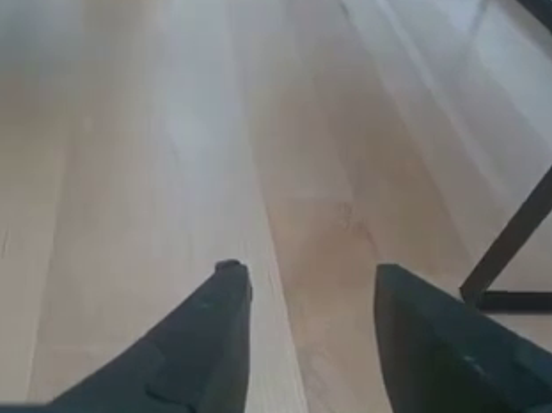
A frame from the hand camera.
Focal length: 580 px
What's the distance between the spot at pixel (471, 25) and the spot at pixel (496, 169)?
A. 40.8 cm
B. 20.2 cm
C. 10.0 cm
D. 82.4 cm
B
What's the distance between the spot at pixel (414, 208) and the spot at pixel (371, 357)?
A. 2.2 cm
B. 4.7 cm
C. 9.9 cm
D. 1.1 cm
C
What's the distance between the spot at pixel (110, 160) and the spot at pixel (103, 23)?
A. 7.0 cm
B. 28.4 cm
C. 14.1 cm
C
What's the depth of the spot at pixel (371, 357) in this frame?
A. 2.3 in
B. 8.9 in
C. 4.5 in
B
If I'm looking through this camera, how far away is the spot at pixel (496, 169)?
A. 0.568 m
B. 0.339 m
B
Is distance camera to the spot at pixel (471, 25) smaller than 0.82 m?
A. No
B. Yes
B
